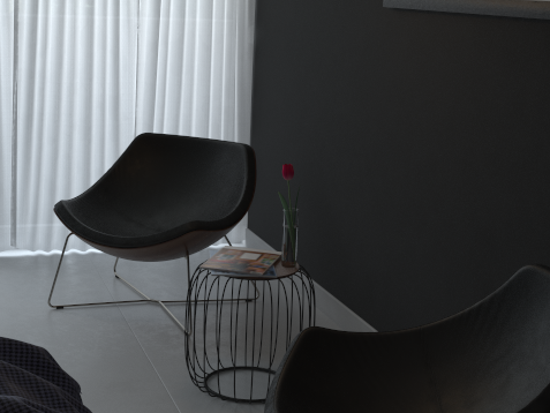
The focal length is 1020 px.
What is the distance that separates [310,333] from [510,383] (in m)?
0.54

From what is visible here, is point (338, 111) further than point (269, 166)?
No

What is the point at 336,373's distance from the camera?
2.82 meters

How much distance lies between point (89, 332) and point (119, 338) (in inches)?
5.3

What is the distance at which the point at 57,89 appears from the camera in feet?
16.4

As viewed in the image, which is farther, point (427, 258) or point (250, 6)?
point (250, 6)

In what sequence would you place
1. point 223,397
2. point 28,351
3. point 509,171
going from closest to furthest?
point 28,351
point 509,171
point 223,397

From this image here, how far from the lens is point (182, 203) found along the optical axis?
4.64 m

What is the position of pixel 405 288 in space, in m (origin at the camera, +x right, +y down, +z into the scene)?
(0.47, 0.29, 3.75)

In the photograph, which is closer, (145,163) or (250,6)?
(145,163)

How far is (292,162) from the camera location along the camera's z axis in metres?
4.83

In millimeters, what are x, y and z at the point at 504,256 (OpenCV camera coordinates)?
(686, 146, 3115)

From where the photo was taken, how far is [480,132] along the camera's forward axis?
3209 millimetres

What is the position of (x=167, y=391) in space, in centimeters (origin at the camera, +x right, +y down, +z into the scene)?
(-37, 63, 358)

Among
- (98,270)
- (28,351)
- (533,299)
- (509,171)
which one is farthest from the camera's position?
(98,270)

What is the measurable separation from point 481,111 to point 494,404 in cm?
96

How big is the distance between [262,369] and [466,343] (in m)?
1.13

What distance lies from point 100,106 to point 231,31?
779 millimetres

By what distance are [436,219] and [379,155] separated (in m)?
0.49

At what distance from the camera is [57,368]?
224 centimetres

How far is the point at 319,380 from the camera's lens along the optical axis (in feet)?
9.14

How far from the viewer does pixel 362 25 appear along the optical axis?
13.2 feet

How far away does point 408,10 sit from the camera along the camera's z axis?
143 inches
